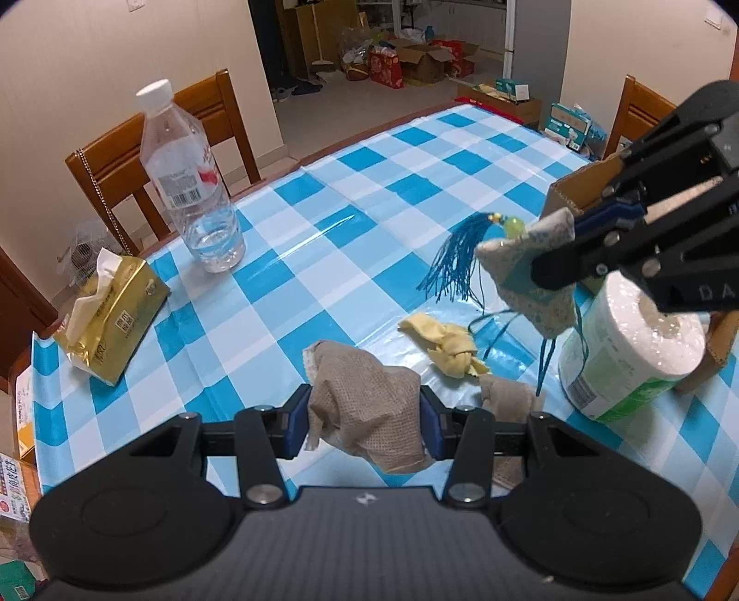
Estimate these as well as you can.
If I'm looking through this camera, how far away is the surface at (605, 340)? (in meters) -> 0.196 meters
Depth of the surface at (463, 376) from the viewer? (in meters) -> 0.274 meters
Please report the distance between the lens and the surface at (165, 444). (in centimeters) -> 8.0 centimeters
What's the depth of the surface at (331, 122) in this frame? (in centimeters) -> 226.6 centimeters
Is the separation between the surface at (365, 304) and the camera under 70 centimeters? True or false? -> true
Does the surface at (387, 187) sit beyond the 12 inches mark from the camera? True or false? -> true
